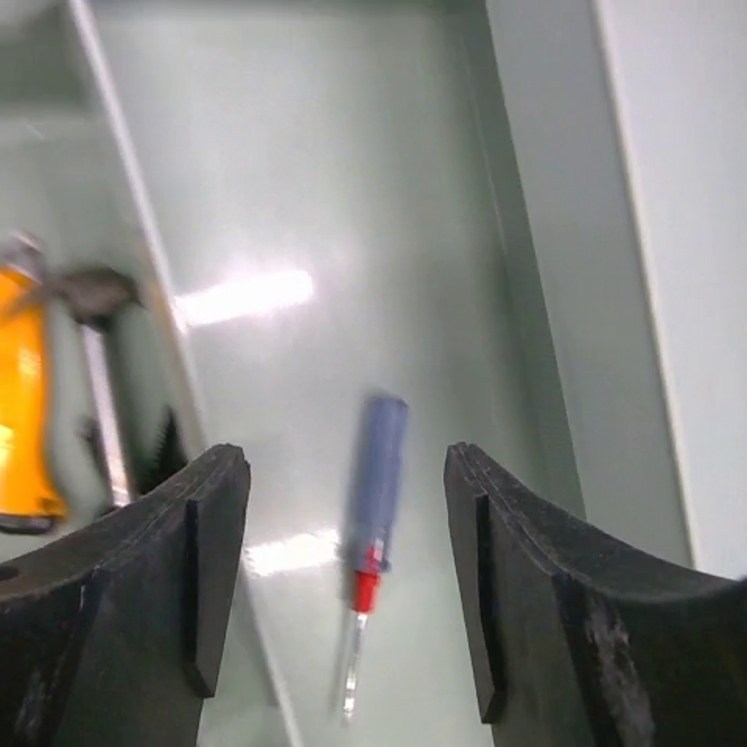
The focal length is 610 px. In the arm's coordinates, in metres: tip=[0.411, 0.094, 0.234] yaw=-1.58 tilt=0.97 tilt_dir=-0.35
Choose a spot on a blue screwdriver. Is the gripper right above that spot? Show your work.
Blue screwdriver: at (378, 475)
Spot straight below the gripper: (254, 434)
Error right in the image ≈ 0.051 m
Error up in the image ≈ -0.019 m
Image right, in the arm's axes = (cos(yaw), sin(yaw)) = (cos(-1.58), sin(-1.58)) = (-0.009, -1.000)
Image up, in the arm's axes = (-sin(yaw), cos(yaw)) = (1.000, -0.009)
Move = error right × image right + error up × image up = 0.051 × (-0.009, -1.000) + (-0.019) × (1.000, -0.009) = (-0.019, -0.051) m
Goal = tip + move = (0.411, 0.094) + (-0.019, -0.051) = (0.392, 0.043) m
Distance to move = √((-0.019)² + (-0.051)²) = 0.054 m
Lined up (within 0.02 m)? 0.054 ≥ 0.02, so no
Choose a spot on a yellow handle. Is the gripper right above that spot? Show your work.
Yellow handle: at (13, 497)
Spot straight below the gripper: (254, 434)
Error right in the image ≈ -0.087 m
Error up in the image ≈ -0.034 m
Image right, in the arm's axes = (cos(yaw), sin(yaw)) = (cos(-1.58), sin(-1.58)) = (-0.009, -1.000)
Image up, in the arm's axes = (-sin(yaw), cos(yaw)) = (1.000, -0.009)
Move = error right × image right + error up × image up = -0.087 × (-0.009, -1.000) + (-0.034) × (1.000, -0.009) = (-0.033, 0.087) m
Goal = tip + move = (0.411, 0.094) + (-0.033, 0.087) = (0.378, 0.181) m
Distance to move = √((-0.033)² + 0.087²) = 0.093 m
Lined up (within 0.02 m)? 0.093 ≥ 0.02, so no
